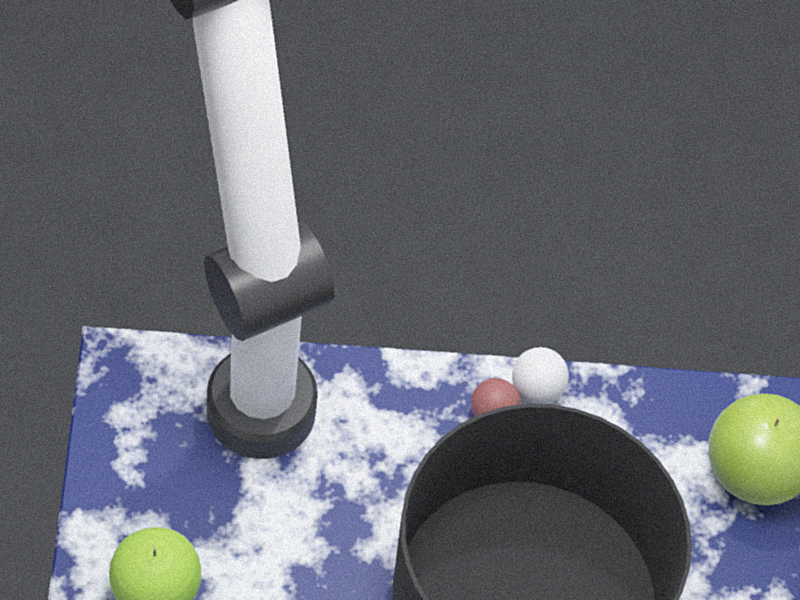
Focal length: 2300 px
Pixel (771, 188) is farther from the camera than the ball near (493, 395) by 3.4 feet.
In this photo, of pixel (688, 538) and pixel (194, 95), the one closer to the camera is pixel (688, 538).
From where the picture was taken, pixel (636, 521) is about 5.5 feet away.
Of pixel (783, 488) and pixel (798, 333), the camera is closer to pixel (783, 488).
